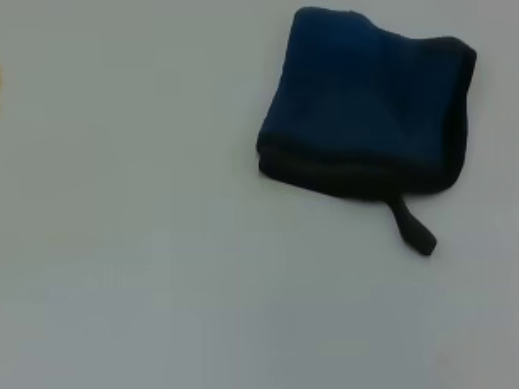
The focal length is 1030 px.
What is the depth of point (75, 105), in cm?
58.6
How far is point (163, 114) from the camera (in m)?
0.580
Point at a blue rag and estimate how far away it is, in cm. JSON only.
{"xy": [366, 119], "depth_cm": 54.4}
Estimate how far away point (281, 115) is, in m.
0.548
